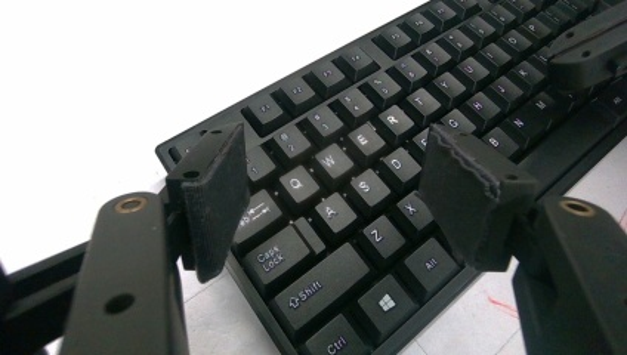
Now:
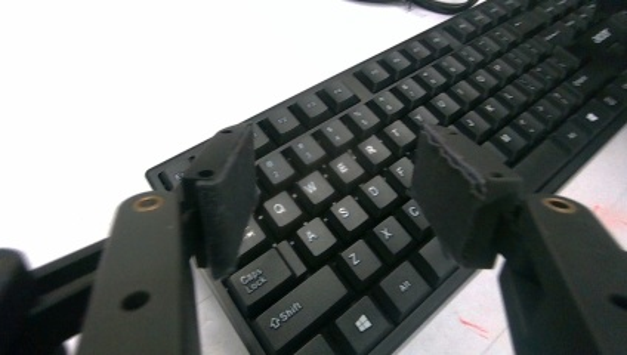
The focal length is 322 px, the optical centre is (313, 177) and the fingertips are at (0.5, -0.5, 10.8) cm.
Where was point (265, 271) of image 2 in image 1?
[282, 249]
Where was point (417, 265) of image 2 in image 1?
[444, 242]
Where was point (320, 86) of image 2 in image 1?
[336, 53]
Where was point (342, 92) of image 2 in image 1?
[360, 59]
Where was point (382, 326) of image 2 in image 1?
[407, 305]
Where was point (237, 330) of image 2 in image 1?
[254, 309]
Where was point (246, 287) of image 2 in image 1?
[263, 265]
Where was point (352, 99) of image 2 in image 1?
[372, 67]
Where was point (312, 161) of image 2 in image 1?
[330, 134]
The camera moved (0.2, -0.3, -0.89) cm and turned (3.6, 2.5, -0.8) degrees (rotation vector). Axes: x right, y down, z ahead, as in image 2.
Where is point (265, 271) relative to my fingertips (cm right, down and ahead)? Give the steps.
Match in image 1: (282, 249)
Lens distortion: small
With the camera's turn undone = (282, 249) rotated by (-3.6, -2.5, 0.8) degrees = (266, 270)
Disparity in x = 266 − 265 = 1 px, too small to triangulate
Depth by eye ≈ 13.1 cm
Right of the camera = (x − centre x) × depth ÷ focal length = (265 − 313) × 13.1 ÷ 322 = -2.0 cm
Down from the camera = (y − centre y) × depth ÷ focal length = (271 − 177) × 13.1 ÷ 322 = 3.8 cm
From the fingertips = (right, down, depth) − fingertips = (-2.0, 3.8, 13.1) − (0.5, -0.5, 10.8) = (-2.5, 4.3, 2.3) cm
Between the fingers? no
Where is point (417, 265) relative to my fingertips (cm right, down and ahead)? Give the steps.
Match in image 1: (444, 242)
Lens distortion: small
With the camera's turn undone = (444, 242) rotated by (-3.6, -2.5, 0.8) degrees = (429, 264)
Disparity in x = 429 − 417 = 12 px
Pixels from centre = 429 − 313 = 116 px
Depth = (focal length × move right − pixels from centre × move ahead) ÷ disparity = (322 × 0.2 − 116 × (-0.89)) ÷ 12 = (64.4 − (-103.24)) ÷ 12 = 167.64 ÷ 12 = 14.0 cm
Right of the camera = (x − centre x) × depth ÷ focal length = (417 − 313) × 14.0 ÷ 322 = 4.5 cm
Down from the camera = (y − centre y) × depth ÷ focal length = (265 − 177) × 14.0 ÷ 322 = 3.8 cm
From the fingertips = (right, down, depth) − fingertips = (4.5, 3.8, 14.0) − (0.5, -0.5, 10.8) = (4.0, 4.3, 3.2) cm
Between the fingers? no
